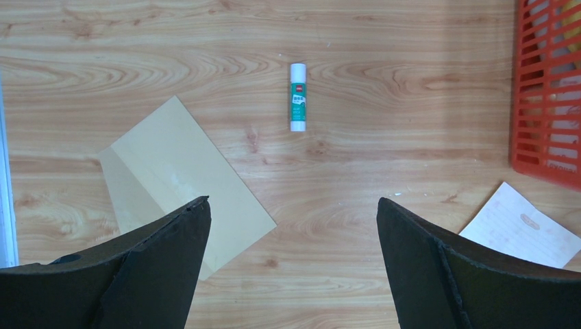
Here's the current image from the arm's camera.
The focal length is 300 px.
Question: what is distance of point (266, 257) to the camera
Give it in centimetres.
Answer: I'd say 41.1 centimetres.

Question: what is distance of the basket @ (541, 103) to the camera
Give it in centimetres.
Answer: I'd say 35.0 centimetres.

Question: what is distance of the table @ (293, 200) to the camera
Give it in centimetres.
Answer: I'd say 40.4 centimetres.

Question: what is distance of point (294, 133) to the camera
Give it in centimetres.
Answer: I'd say 39.5 centimetres.

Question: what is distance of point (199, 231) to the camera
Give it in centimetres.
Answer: I'd say 13.0 centimetres.

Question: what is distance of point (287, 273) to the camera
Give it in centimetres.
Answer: I'd say 41.3 centimetres.

